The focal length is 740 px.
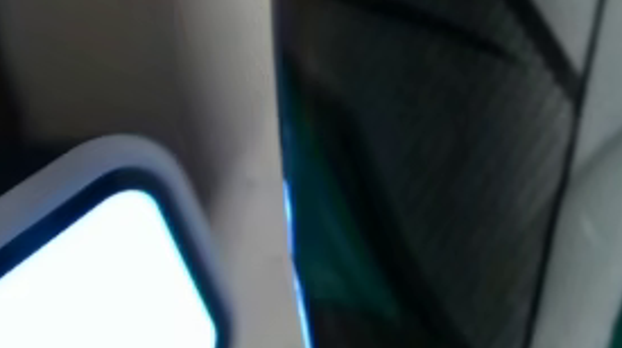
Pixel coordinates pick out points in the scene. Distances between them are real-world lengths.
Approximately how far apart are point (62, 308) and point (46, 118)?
0.322ft

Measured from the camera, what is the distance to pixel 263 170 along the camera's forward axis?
9.12 inches

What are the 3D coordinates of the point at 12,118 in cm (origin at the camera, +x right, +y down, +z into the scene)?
(-9.9, -2.0, 27.3)

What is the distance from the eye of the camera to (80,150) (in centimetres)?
19.4

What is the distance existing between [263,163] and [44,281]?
71 mm

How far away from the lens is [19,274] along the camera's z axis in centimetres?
17.9

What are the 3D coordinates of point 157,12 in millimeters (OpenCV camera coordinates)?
(-45, -49, 230)

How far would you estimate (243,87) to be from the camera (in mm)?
225

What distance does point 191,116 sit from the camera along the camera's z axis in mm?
237

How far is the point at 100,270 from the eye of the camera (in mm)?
194

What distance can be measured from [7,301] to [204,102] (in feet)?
0.265

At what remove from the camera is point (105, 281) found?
0.640 ft

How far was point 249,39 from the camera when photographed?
21.9 centimetres

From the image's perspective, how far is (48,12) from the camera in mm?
250

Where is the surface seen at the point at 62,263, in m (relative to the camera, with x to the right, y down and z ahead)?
(-0.055, 0.020, 0.186)
